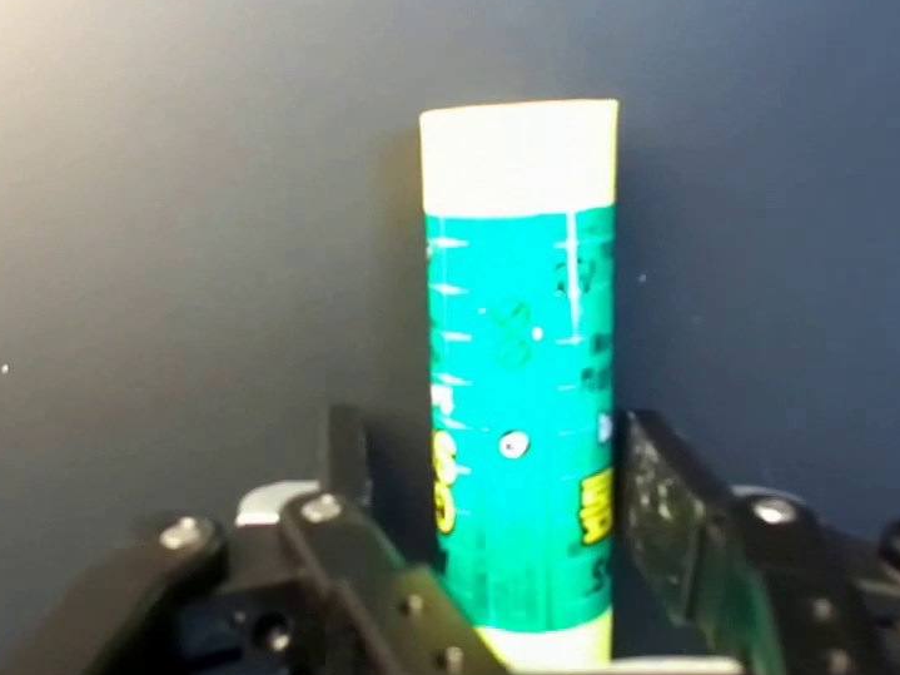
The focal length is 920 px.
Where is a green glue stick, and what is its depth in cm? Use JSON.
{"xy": [517, 159], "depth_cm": 13.4}
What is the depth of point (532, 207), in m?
0.14
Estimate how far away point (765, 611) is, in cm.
9.6
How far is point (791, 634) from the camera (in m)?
0.09
